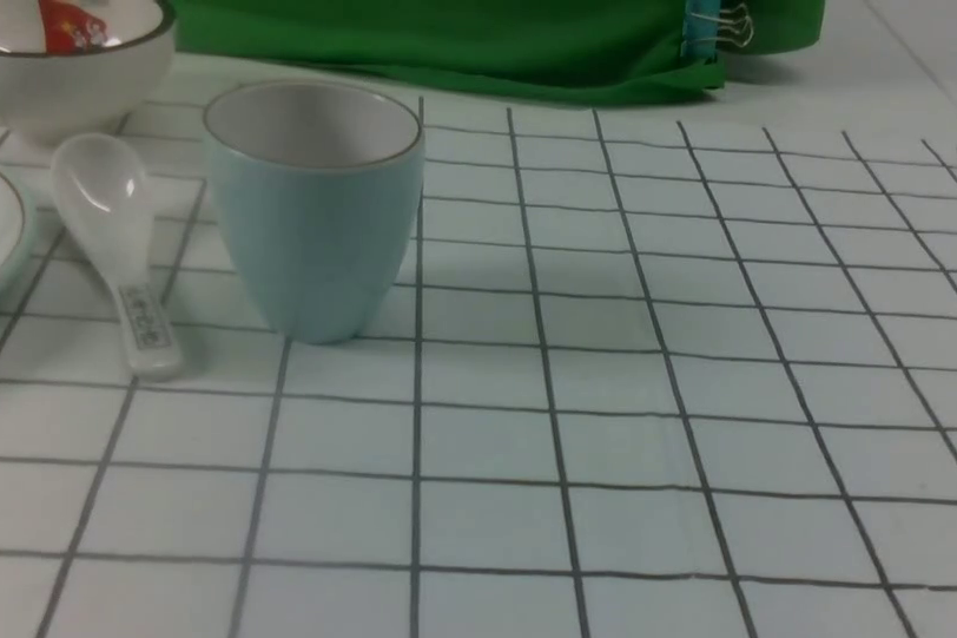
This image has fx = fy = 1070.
Query: Measure the width of the cup at (x=310, y=143) from the image. Give it in centimetres. Leave out the unit.
Result: 6.6
Query: How long is the cup at (x=310, y=143) please? Give it in centimetres. Leave out the unit.
Result: 9.4
